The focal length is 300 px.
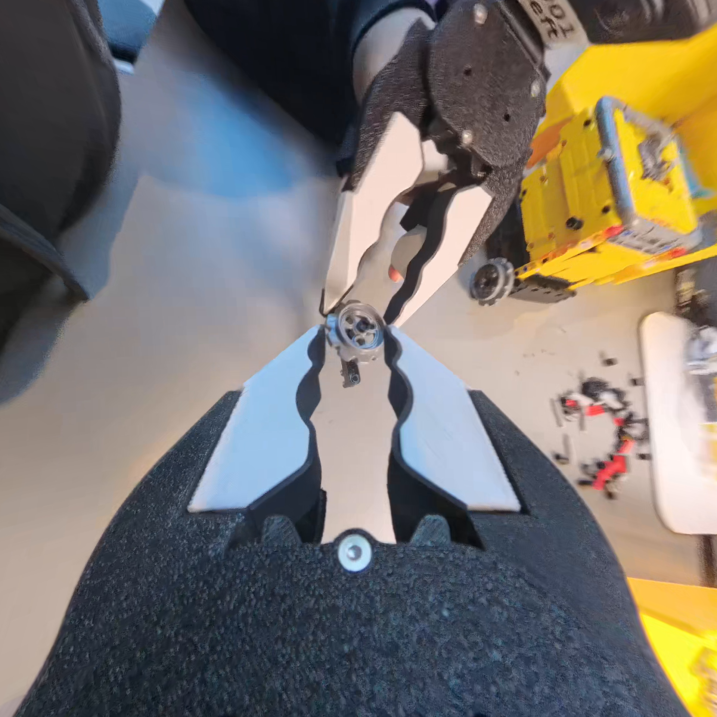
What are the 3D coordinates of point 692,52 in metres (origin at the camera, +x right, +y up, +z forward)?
(0.339, 0.311, 0.305)

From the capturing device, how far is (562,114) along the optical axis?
29.3 cm

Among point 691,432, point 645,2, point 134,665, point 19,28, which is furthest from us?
point 691,432

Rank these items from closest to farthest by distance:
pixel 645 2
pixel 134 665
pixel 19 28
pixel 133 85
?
pixel 134 665
pixel 645 2
pixel 19 28
pixel 133 85

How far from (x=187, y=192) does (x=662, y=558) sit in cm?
51.5

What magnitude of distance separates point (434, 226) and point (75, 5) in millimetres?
217

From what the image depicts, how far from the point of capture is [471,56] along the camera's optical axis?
13.6 centimetres

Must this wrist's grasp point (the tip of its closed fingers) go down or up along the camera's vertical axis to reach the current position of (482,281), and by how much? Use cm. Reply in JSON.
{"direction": "up", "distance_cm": 5.1}

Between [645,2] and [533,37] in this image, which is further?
[533,37]

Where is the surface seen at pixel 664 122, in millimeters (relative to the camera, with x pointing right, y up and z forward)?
(408, 316, 402)

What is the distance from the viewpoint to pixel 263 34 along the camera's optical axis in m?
0.23

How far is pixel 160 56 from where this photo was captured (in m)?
0.22

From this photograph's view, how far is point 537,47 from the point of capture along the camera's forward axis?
0.469 feet

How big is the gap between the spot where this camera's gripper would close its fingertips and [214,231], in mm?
140

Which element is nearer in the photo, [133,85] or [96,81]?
[96,81]

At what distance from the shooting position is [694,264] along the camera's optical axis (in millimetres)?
388

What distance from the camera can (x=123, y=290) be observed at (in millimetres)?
189

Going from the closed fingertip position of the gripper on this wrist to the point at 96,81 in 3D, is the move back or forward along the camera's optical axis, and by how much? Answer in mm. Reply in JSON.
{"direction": "forward", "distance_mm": 25}

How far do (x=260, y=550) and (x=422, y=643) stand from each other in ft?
0.09

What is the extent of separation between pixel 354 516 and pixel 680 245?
0.29 metres

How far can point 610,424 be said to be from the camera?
29.4cm

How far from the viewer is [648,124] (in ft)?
0.68

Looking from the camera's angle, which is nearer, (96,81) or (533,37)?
(533,37)

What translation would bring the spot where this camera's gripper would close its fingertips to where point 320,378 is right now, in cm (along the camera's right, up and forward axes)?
(-2.7, -2.9, 6.4)

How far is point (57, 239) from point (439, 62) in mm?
232

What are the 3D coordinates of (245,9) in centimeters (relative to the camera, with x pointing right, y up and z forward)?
(-8.2, 25.3, 21.8)

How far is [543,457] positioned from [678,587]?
351 millimetres
